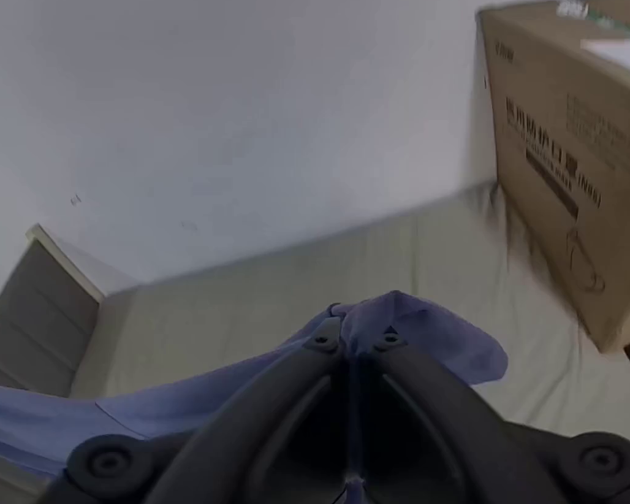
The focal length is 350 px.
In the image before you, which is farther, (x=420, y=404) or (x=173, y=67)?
(x=173, y=67)

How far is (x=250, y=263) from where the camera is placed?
3.512 ft

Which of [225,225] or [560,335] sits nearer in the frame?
[560,335]

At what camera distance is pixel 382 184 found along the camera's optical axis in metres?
0.925

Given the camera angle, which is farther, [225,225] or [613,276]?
[225,225]

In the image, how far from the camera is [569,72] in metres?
0.383

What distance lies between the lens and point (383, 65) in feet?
2.267

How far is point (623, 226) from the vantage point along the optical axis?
0.378m

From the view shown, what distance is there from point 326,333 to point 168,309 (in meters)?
1.082

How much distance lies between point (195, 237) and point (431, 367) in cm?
105.5

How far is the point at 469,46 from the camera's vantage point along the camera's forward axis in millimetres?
649

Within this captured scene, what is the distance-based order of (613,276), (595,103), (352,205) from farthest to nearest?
(352,205) > (613,276) > (595,103)

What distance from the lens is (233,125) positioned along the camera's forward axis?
0.792m

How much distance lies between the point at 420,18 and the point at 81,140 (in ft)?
3.077

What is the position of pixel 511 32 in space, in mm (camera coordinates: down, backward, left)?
(-413, -506, -383)

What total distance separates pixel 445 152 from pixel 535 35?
0.439 metres

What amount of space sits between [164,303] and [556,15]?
1.329 meters

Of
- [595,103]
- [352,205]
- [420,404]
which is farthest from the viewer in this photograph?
[352,205]

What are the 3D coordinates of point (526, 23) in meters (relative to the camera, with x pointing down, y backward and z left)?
(-0.415, -0.471, -0.399)

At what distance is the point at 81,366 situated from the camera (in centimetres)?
102.1

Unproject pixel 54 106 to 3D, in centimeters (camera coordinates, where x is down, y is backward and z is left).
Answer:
(-34.5, -72.7, 72.6)

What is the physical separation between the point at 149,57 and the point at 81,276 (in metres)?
0.915

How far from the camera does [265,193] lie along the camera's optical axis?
3.078ft
